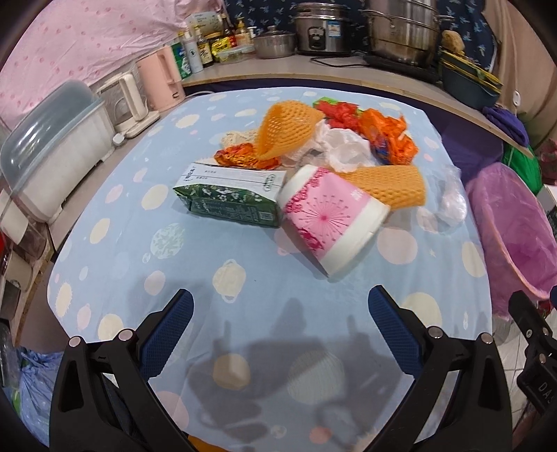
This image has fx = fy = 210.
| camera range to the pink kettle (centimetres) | 53.4 |
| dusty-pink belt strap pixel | Dusty-pink belt strap not visible. |
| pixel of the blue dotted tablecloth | 146,264 |
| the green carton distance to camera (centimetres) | 21.0 |
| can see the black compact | No. |
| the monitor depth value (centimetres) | No monitor in view. |
